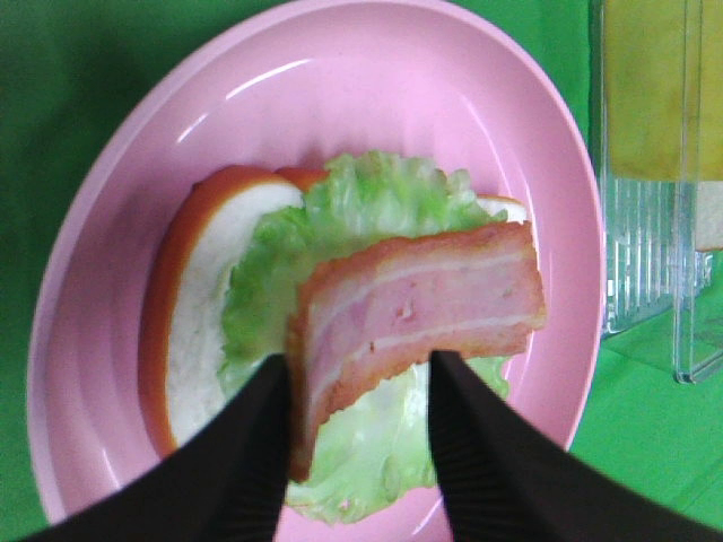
Now find how far the bacon near (418, 306) is from the point at (324, 176).
0.050m.
Can you measure the point at (471, 392) to the point at (391, 501)?
0.104m.
Please tell me the depth of the bacon near (418, 306) as seen from the camera.
0.174m.
how far away is the point at (404, 145) from the camera in this shot
0.194m.
how far past the point at (471, 392) is the point at (324, 176), depth-wise
0.063m.
What's farther from the viewpoint: the point at (391, 501) or the point at (685, 175)?
The point at (685, 175).
Which one is closer to the lens, the point at (58, 63) or the point at (325, 149), in this image?
The point at (58, 63).
